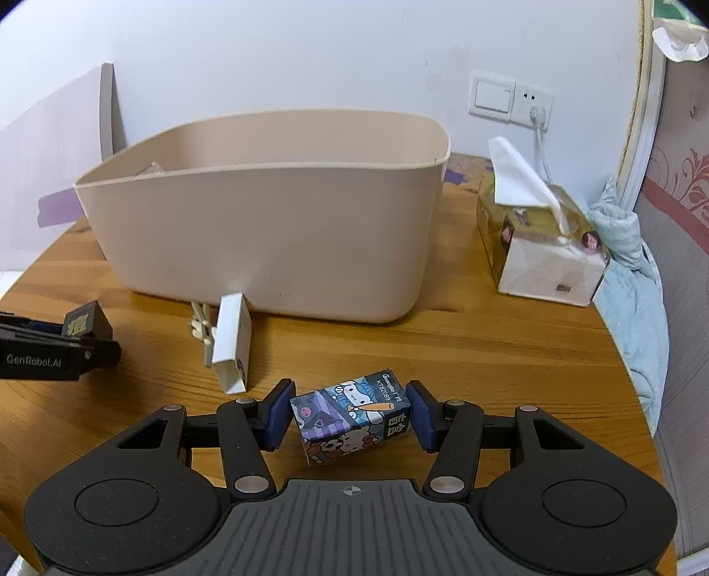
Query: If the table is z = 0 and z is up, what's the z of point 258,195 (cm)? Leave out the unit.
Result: 10.4
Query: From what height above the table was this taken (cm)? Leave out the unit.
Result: 16.8
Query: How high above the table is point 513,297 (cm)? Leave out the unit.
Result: 0.0
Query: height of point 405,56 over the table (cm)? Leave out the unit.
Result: 18.8
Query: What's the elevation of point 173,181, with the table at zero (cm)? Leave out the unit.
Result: 11.5
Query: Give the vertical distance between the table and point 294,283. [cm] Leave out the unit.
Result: 4.2
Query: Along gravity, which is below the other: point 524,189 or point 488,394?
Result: point 488,394
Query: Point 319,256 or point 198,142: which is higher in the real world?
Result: point 198,142
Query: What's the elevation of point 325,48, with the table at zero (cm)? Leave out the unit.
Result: 20.2
